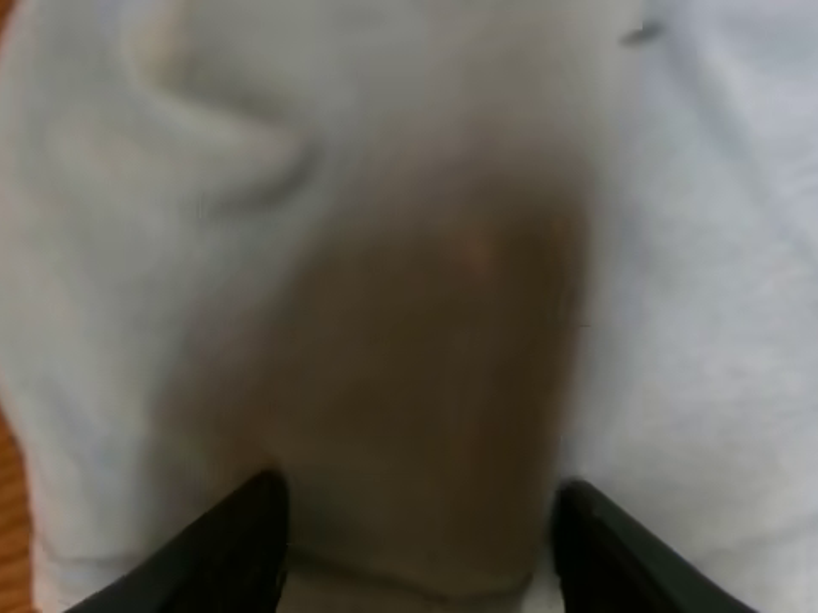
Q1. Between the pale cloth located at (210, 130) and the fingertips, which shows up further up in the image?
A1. In the image, the pale cloth located at (210, 130) appears further up.

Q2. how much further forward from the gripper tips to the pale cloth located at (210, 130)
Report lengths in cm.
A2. 3.5 centimeters more.

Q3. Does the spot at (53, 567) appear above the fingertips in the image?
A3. No.

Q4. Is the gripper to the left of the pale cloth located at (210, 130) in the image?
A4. No

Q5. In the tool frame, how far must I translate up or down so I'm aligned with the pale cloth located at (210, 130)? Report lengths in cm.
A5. It's 5.7 centimeters up.

